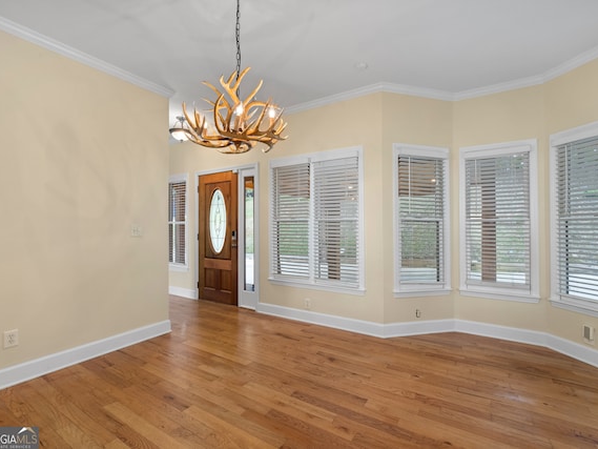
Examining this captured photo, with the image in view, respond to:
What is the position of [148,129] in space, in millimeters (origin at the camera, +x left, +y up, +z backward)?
(1757, 1109, -3692)

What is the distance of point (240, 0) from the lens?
2294 millimetres

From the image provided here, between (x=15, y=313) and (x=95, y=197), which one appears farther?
(x=95, y=197)

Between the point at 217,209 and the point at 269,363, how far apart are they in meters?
3.07

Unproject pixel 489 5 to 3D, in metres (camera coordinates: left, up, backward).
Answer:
(-1.45, 1.66, -2.31)

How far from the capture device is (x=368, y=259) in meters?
3.77

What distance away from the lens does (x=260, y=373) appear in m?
2.76

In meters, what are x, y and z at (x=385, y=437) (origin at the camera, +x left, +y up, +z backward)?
(-0.54, -1.33, -1.92)

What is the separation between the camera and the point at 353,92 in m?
3.80

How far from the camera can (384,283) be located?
3.67 meters

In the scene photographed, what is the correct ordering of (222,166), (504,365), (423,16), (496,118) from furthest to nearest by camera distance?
(222,166)
(496,118)
(504,365)
(423,16)

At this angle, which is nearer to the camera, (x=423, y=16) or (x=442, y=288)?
(x=423, y=16)

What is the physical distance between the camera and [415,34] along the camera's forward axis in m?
2.68

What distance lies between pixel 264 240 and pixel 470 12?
347 cm

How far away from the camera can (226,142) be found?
236 centimetres

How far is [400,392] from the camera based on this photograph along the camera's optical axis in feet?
7.97

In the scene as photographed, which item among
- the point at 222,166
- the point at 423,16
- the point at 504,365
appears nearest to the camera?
the point at 423,16

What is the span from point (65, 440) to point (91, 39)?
3134 mm

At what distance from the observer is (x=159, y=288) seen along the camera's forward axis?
3807mm

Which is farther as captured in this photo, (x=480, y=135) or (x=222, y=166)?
(x=222, y=166)

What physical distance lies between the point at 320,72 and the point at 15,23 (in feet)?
8.71

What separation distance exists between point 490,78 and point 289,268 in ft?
11.0

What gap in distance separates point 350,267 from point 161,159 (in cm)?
270
